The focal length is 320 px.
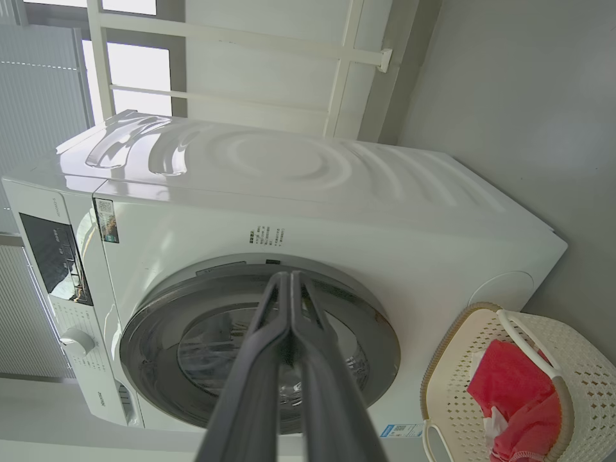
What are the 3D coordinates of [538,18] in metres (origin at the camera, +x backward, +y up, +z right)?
(-0.624, 0.413, 0.448)

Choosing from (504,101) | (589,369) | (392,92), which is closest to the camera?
(589,369)

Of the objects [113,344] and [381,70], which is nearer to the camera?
[113,344]

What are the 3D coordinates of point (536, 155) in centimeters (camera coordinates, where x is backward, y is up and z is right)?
(-60.5, 13.9, 41.9)

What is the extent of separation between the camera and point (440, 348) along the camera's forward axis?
0.567 meters

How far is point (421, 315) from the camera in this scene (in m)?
0.534

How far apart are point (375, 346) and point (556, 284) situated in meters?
0.306

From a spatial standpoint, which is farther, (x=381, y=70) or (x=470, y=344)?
(x=381, y=70)

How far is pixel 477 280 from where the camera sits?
501mm

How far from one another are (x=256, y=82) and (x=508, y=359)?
107.7 centimetres

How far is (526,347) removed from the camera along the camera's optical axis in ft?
1.291

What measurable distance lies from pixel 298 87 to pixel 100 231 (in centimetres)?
93.3

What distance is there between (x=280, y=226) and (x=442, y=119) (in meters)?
0.743

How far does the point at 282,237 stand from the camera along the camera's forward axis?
435 mm

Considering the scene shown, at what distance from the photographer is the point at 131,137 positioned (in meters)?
0.558

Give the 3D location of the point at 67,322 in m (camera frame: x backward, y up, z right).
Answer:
(-0.520, -0.165, -0.431)

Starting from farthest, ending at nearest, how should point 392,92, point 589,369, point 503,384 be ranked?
1. point 392,92
2. point 503,384
3. point 589,369

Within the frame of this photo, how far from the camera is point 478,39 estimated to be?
0.822 m

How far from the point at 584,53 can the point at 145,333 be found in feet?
2.731

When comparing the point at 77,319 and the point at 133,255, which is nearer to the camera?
the point at 133,255

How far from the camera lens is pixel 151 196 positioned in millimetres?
401

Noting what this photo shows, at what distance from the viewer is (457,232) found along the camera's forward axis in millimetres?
457

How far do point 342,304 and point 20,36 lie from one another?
1.451 metres
